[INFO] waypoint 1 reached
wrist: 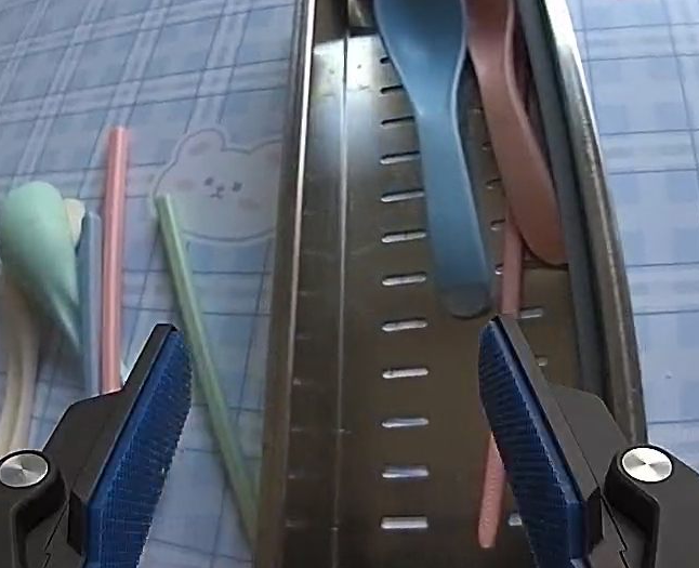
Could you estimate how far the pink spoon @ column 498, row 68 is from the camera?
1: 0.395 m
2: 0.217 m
2

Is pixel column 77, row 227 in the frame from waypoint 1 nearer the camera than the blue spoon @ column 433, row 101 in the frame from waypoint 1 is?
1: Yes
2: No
2

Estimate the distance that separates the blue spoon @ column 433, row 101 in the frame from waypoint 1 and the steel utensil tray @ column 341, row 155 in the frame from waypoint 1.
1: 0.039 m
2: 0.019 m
1

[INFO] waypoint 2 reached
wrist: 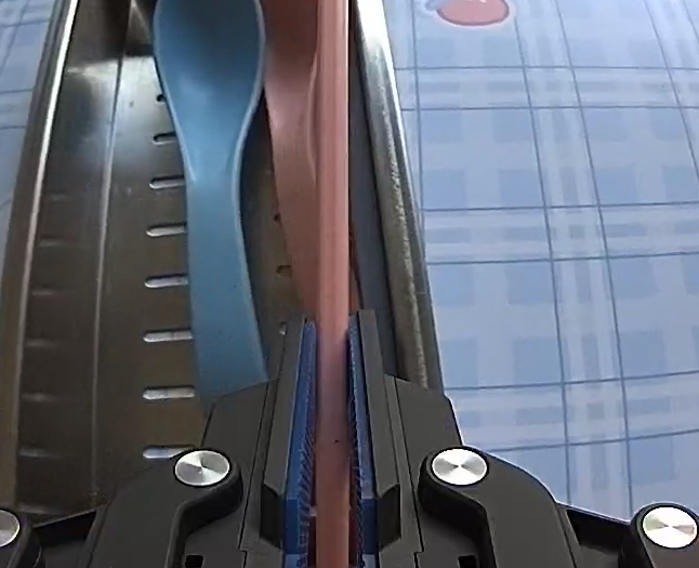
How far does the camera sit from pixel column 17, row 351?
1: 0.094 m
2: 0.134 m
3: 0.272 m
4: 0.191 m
2

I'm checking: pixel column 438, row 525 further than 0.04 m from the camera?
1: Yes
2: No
1

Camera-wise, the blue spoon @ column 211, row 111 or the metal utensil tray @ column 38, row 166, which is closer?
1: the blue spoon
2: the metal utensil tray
2

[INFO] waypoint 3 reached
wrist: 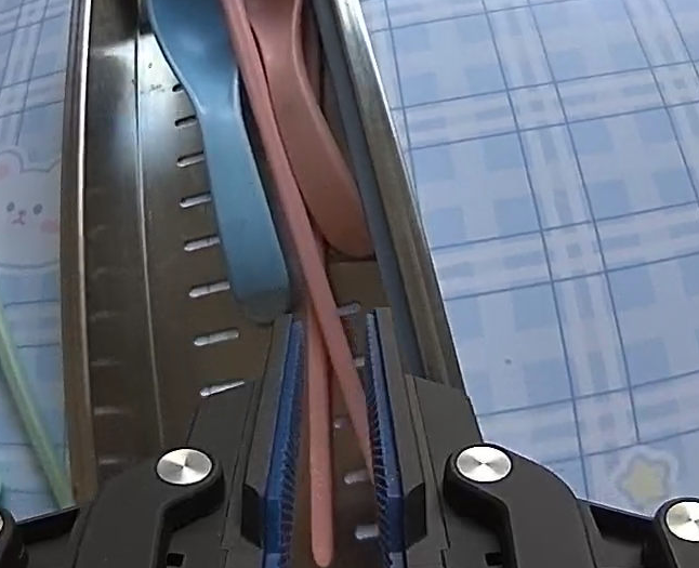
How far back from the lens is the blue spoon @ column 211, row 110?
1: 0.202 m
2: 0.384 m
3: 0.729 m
1

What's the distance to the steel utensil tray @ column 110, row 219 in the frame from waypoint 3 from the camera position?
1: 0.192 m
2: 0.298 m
1

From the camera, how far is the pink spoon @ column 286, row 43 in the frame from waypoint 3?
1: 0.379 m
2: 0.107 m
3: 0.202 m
3

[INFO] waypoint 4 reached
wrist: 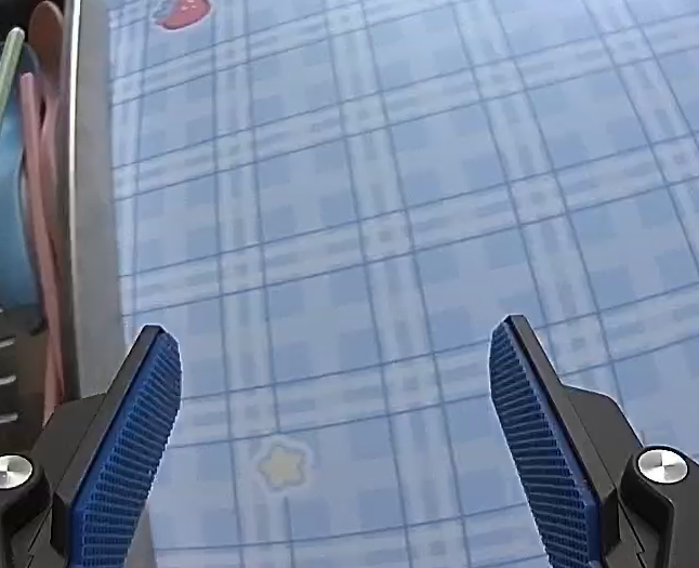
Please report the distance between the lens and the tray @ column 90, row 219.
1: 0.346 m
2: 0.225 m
2

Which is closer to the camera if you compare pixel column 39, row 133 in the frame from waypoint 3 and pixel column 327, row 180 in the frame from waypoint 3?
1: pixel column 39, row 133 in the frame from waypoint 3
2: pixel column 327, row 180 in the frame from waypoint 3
2

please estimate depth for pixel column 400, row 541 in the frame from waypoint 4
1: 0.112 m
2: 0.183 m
2

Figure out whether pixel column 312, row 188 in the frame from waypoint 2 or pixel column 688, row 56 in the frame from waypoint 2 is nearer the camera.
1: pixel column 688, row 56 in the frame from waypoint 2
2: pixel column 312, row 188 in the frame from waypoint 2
2

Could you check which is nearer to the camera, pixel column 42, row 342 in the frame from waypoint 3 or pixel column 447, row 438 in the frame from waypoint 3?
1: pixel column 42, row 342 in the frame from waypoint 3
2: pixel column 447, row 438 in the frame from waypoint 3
2

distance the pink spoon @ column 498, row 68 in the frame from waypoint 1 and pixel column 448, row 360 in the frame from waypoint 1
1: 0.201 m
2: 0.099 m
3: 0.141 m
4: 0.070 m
2

